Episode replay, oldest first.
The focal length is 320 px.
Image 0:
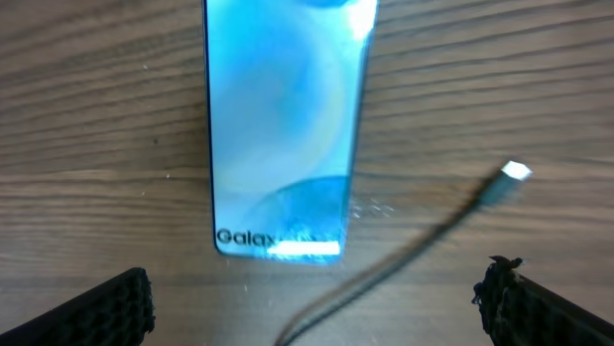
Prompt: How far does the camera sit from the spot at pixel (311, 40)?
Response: 14.6cm

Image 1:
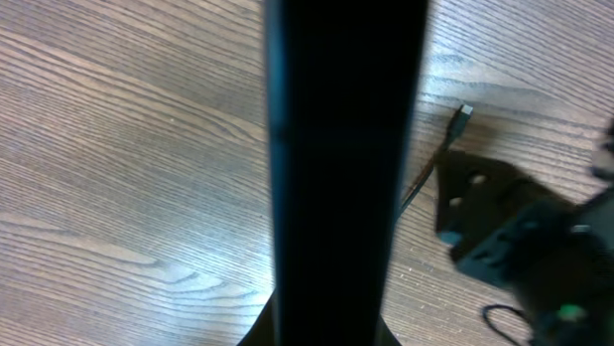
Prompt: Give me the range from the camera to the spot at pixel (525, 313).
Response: 17.8cm

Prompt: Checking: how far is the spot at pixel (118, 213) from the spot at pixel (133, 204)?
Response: 1.8cm

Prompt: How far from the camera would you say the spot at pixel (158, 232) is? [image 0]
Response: 19.5cm

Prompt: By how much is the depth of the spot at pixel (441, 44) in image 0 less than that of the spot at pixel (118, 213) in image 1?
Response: 15.7cm

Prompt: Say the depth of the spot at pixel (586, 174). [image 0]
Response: 17.6cm

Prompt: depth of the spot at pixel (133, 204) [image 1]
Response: 30.7cm

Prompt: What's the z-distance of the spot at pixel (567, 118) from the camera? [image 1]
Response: 29.5cm

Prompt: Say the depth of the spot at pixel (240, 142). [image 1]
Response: 29.4cm

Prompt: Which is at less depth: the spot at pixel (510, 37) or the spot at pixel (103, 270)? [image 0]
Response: the spot at pixel (510, 37)

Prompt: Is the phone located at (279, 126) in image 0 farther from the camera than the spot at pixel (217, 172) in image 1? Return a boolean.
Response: false

